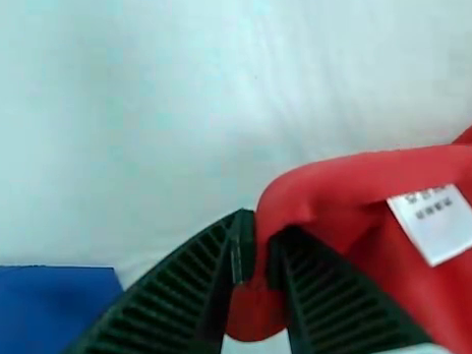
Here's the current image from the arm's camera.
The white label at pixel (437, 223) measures 2.0 centimetres across.
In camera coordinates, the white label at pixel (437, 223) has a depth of 13.5 centimetres.
